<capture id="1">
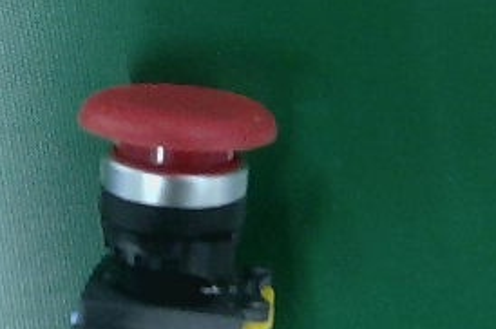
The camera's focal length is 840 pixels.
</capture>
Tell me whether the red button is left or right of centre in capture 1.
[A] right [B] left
[B] left
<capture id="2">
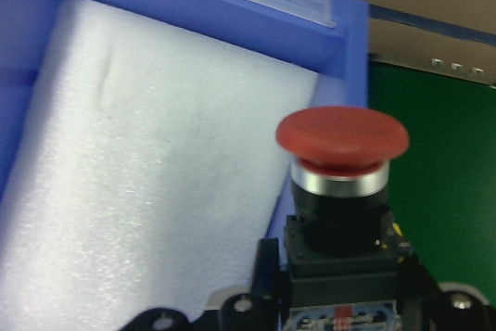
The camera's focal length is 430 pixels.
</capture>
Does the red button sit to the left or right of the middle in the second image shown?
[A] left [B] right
[B] right
